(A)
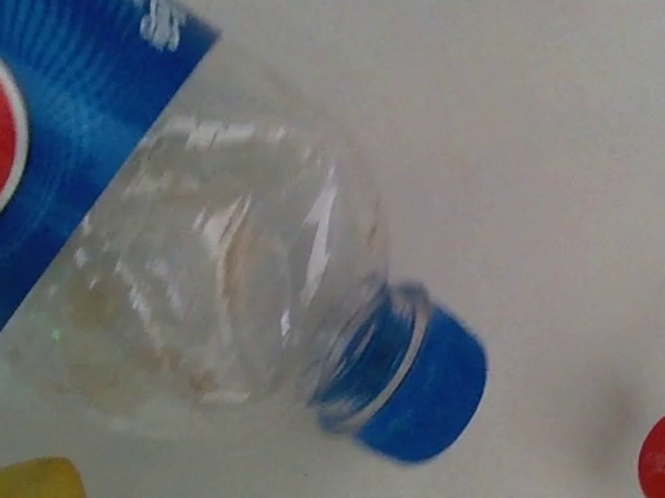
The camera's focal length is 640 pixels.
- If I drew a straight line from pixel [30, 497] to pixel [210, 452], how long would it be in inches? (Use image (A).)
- Pixel [30, 497] and pixel [210, 452] sit about 2.0 in from each other.
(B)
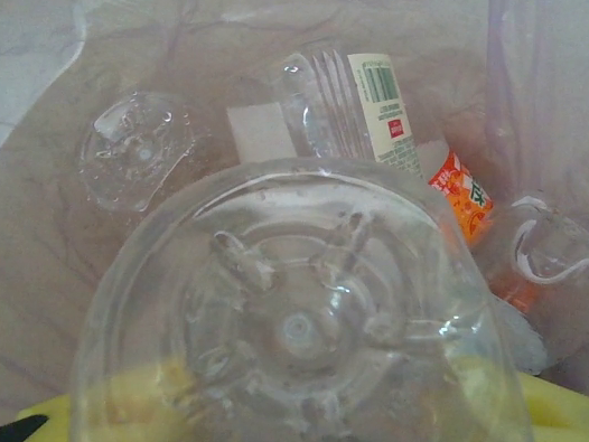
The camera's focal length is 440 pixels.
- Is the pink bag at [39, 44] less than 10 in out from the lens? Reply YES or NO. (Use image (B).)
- YES
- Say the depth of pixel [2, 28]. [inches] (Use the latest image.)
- Pixel [2, 28] lies at roughly 5.6 in from the camera.
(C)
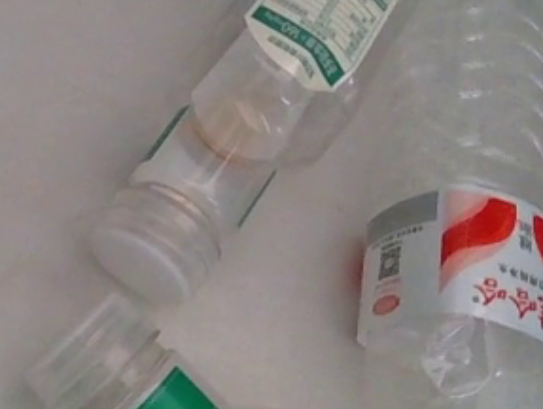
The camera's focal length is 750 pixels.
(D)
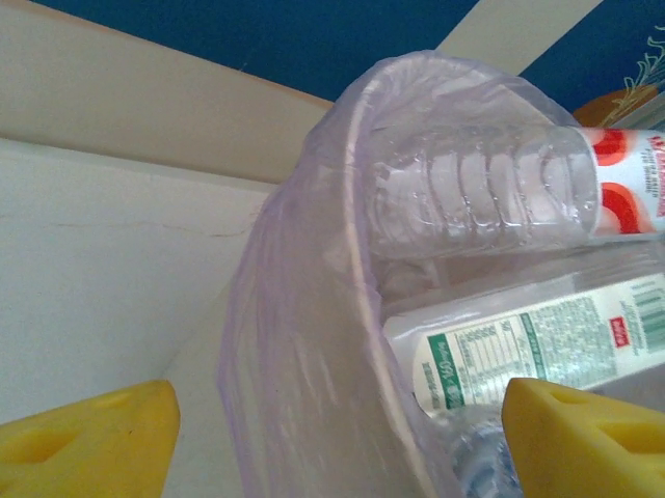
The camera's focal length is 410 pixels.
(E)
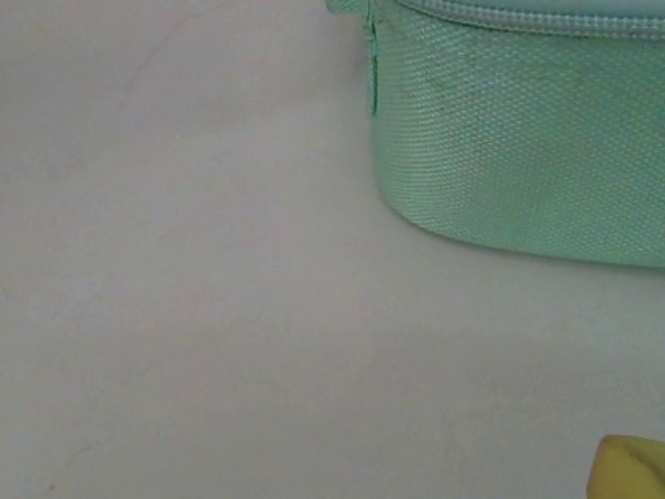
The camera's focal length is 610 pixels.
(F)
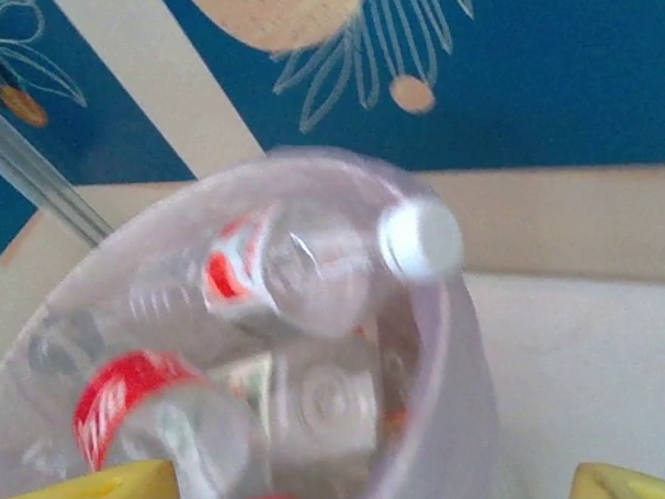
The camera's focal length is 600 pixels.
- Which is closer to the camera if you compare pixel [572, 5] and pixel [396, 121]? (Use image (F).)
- Of pixel [572, 5] and pixel [396, 121], the one in front from the camera's view is pixel [572, 5].
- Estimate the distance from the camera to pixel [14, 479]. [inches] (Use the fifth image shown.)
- The estimated depth of pixel [14, 479] from the camera is 6.0 in.
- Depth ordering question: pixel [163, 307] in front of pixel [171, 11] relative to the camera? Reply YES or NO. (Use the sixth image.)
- YES
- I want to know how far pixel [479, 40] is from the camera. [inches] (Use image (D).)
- The distance between the lens and pixel [479, 40] is 16.0 in.
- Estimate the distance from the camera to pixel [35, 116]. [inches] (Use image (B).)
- As far as I can tell, pixel [35, 116] is 6.3 in from the camera.
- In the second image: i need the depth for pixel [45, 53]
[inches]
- The range from the camera to pixel [45, 53] is 6.2 in.
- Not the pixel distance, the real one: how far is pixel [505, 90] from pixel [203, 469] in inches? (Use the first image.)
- The 3D distance between pixel [505, 90] and pixel [203, 469] comes to 4.6 in.
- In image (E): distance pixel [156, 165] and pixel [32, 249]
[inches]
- A string stretched from pixel [156, 165] to pixel [32, 249] would measure 2.1 in.
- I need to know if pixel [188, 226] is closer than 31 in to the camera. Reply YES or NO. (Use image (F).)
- YES
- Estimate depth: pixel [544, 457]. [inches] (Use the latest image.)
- From where the picture was taken, pixel [544, 457] is about 18.2 in away.
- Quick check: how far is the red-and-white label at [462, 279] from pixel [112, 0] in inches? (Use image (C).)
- A straight line from the red-and-white label at [462, 279] to pixel [112, 0] would be 6.8 in long.
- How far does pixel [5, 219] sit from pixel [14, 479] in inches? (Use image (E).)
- The Euclidean distance from pixel [14, 479] to pixel [5, 219] measures 3.8 in.
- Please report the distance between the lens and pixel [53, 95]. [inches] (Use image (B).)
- From where the picture was taken, pixel [53, 95] is about 6.4 in away.
